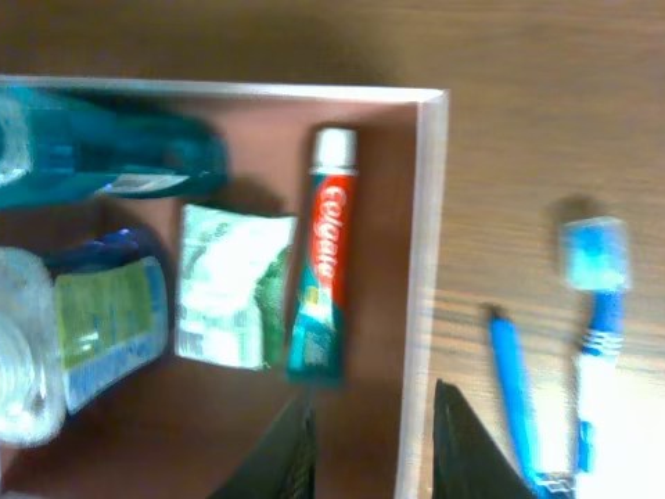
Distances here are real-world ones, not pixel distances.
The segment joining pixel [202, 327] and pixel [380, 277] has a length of 10 cm.
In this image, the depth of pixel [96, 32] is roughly 27 cm.
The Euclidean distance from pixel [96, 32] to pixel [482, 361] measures 30 cm.
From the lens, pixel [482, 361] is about 25 cm away.
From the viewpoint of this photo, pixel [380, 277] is 26 cm away.
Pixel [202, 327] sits 24 cm from the camera.
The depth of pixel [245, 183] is 26 cm.
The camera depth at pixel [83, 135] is 15 cm.
